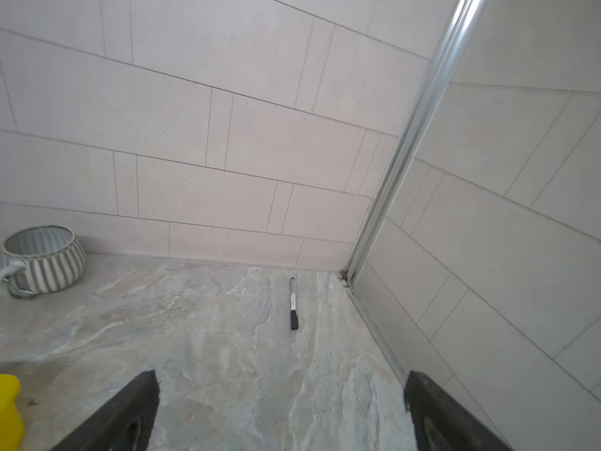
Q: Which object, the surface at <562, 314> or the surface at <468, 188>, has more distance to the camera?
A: I'd go with the surface at <468, 188>.
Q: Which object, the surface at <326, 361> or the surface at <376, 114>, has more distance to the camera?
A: I'd go with the surface at <376, 114>.
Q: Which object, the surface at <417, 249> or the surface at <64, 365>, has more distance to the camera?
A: I'd go with the surface at <417, 249>.
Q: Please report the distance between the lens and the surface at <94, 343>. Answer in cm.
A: Depth: 33.1 centimetres.
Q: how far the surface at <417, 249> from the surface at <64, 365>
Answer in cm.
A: approx 59.1 centimetres
